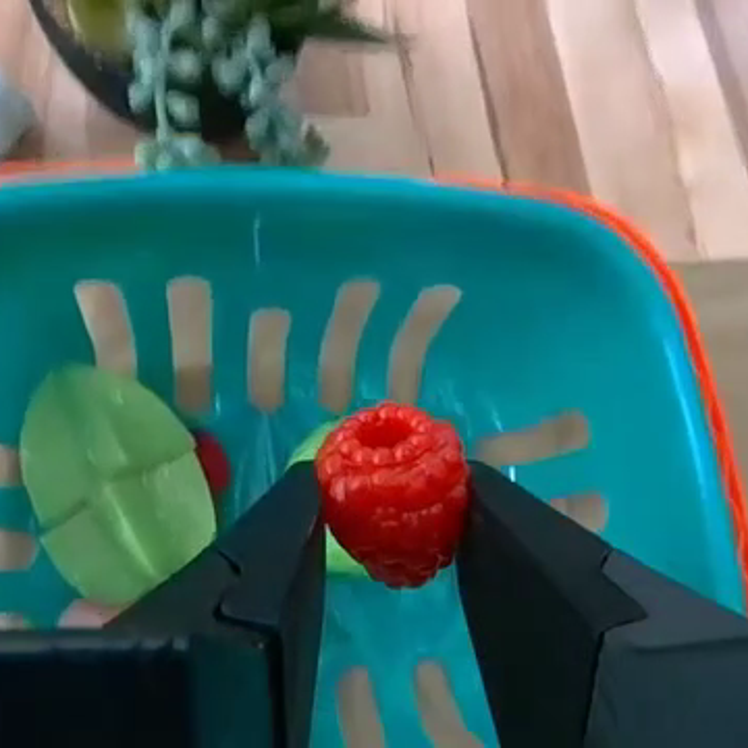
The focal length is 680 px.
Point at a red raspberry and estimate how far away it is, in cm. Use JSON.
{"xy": [393, 493], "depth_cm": 9.3}
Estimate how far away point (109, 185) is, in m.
0.16
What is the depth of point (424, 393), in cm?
25.7
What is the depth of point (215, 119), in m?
0.23
